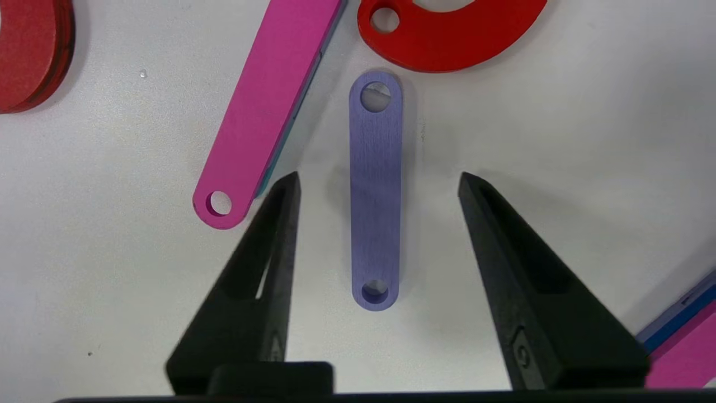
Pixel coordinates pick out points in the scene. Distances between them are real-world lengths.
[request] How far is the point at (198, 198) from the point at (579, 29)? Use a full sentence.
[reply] The actual distance between the point at (198, 198) and the point at (579, 29) is close to 143 mm.
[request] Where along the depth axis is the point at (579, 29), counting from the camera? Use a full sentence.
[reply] From where the picture was taken, the point at (579, 29) is about 118 mm away.
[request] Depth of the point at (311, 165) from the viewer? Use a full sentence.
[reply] The point at (311, 165) lies at roughly 136 mm from the camera.
